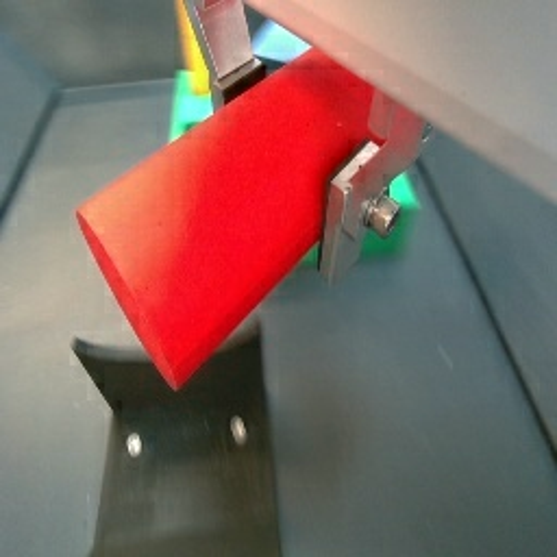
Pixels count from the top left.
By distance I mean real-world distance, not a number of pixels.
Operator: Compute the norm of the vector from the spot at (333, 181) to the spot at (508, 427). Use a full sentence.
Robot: As the crow flies, the spot at (333, 181) to the spot at (508, 427) is 241mm.
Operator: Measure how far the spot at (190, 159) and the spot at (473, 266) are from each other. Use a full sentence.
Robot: The distance from the spot at (190, 159) to the spot at (473, 266) is 310mm.
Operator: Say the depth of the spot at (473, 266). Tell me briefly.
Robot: The spot at (473, 266) is at a depth of 328mm.
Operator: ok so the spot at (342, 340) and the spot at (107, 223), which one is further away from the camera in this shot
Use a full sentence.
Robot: Of the spot at (342, 340) and the spot at (107, 223), the one with the larger depth is the spot at (342, 340).
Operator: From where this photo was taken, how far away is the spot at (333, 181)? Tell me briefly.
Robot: The spot at (333, 181) lies at roughly 115mm from the camera.
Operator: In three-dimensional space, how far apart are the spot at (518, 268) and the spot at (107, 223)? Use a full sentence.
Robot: The real-world distance between the spot at (518, 268) and the spot at (107, 223) is approximately 328mm.
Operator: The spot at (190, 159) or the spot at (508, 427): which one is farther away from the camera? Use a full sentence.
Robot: Between the spot at (508, 427) and the spot at (190, 159), the one that lies farther from the camera is the spot at (508, 427).
